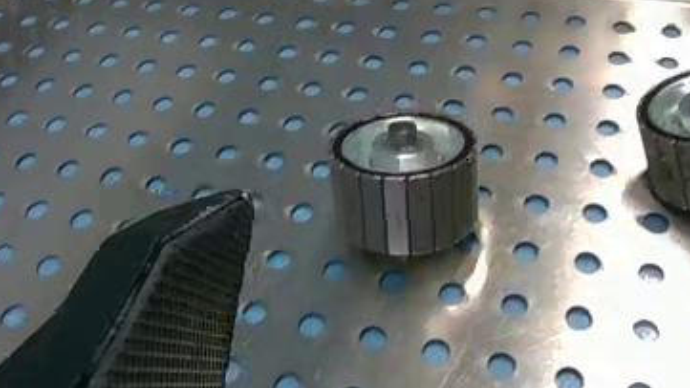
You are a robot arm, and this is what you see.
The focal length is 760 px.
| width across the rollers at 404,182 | 40mm. |
